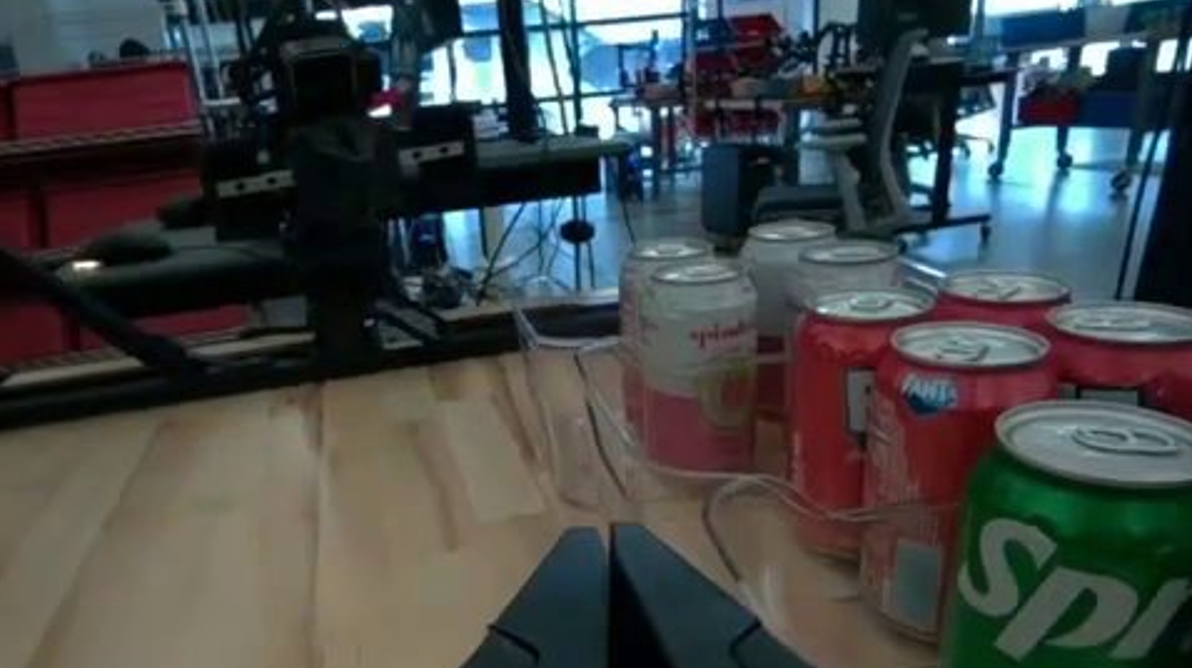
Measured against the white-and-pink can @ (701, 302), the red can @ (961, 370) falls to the right in the image.
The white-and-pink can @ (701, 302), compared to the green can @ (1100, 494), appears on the left side in the image.
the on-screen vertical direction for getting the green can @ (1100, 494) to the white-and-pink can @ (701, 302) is up
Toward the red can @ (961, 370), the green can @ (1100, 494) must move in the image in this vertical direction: up.
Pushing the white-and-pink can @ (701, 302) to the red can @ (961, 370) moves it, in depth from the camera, closer
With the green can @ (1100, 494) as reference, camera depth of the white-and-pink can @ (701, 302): farther.
